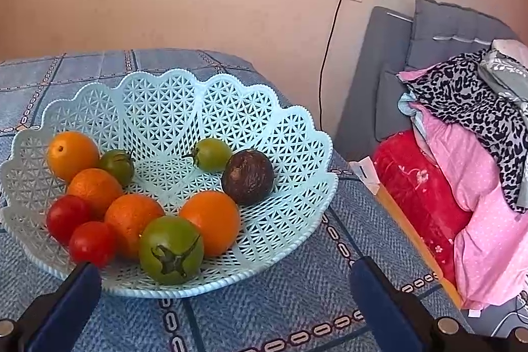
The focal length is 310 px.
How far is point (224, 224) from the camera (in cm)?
17.7
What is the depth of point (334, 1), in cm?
116.8
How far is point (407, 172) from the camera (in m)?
1.14
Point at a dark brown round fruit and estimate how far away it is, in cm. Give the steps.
Position in the image: (247, 176)
Opposite edges: (229, 158), (268, 195)
Span in pixels = sqrt((268 - 229)**2 + (195 - 158)**2) = 54 px
Actual span ~ 3.8 cm
Depth = focal length * actual span / span in pixels = 310 * 3.8 / 54 = 21.8 cm
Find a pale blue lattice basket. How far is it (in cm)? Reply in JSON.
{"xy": [178, 102], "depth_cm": 28.0}
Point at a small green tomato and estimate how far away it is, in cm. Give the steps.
Position in the image: (117, 166)
Opposite edges: (104, 152), (133, 176)
Span in pixels = sqrt((133 - 104)**2 + (176 - 152)**2) = 38 px
Actual span ~ 2.7 cm
Depth = focal length * actual span / span in pixels = 310 * 2.7 / 38 = 22.0 cm
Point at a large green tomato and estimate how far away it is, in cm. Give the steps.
Position in the image: (172, 250)
Opposite edges: (138, 250), (203, 250)
Span in pixels = 203 - 138 = 65 px
Actual span ~ 3.2 cm
Depth = focal length * actual span / span in pixels = 310 * 3.2 / 65 = 15.3 cm
